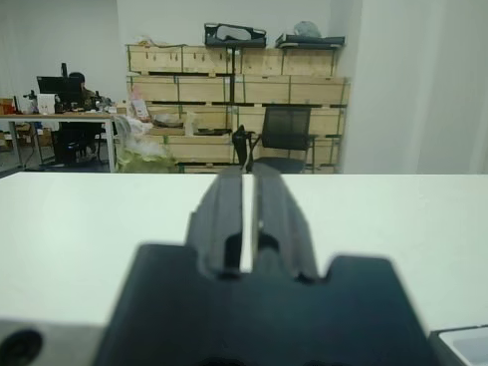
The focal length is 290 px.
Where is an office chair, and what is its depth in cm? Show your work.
Position in the image: (280, 134)
Edges: (233, 140), (313, 140)
Apparent size = 313 − 233 = 80 px
True size ≈ 68.2 cm
Depth = focal length × true size ÷ apparent size = 290 × 68.2 ÷ 80 = 247.2 cm
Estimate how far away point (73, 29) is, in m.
3.714
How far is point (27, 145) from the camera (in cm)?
376.0
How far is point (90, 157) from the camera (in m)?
3.502
